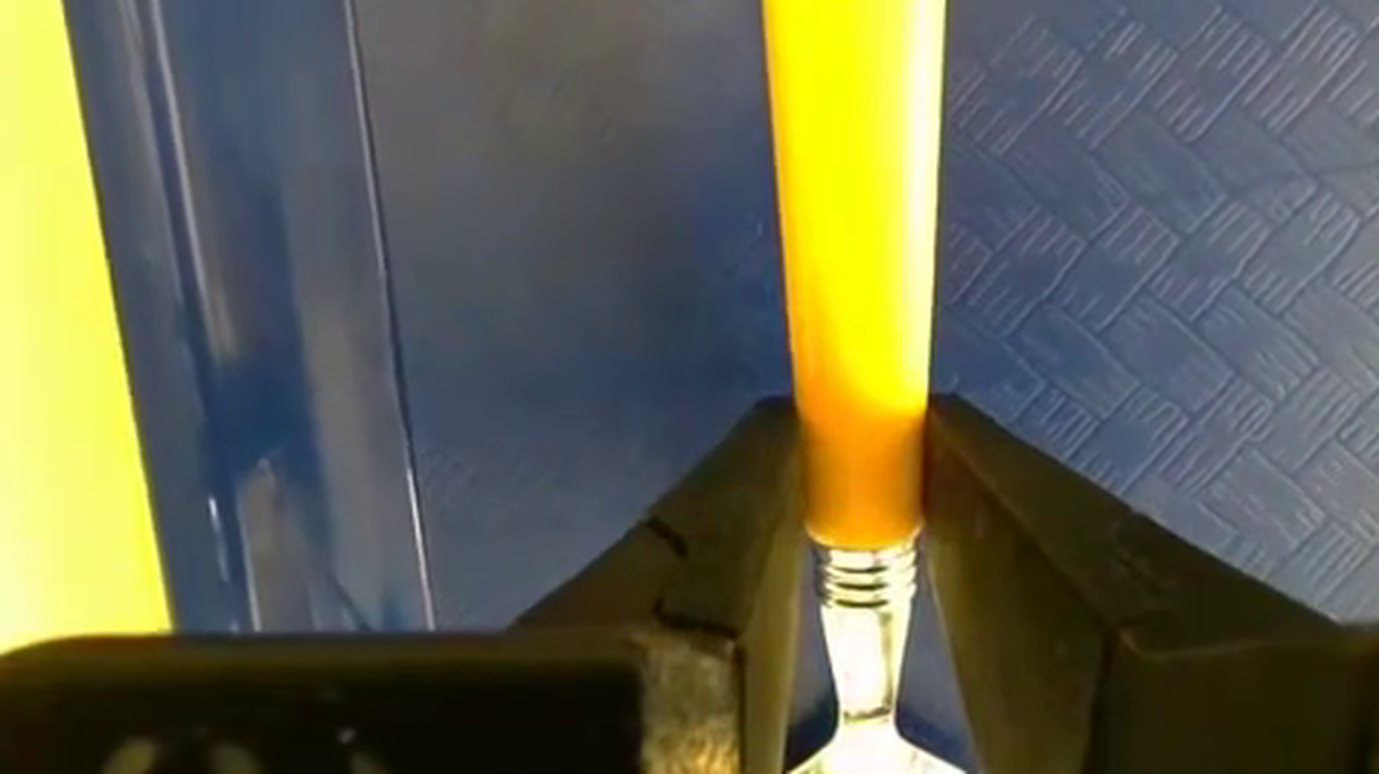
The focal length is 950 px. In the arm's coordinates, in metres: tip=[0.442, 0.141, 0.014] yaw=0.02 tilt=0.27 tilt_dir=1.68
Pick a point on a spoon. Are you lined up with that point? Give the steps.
Spoon: at (850, 129)
Spot straight below the gripper: (872, 430)
Gap right in the image ≈ -0.003 m
Gap up in the image ≈ 0.033 m
Image right, in the arm's axes = (cos(yaw), sin(yaw)) = (cos(0.02), sin(0.02)) = (1.000, 0.020)
Image up, in the arm's axes = (-sin(yaw), cos(yaw)) = (-0.020, 1.000)
Move = gap right · image right + gap up · image up = -0.003 · (1.000, 0.020) + 0.033 · (-0.020, 1.000) = (-0.004, 0.033) m
Goal = tip + move = (0.442, 0.141) + (-0.004, 0.033) = (0.438, 0.174) m
Length of the move = √((-0.004)² + 0.033²) = 0.033 m
Lined up (within 0.02 m)? 0.033 ≥ 0.02, so no
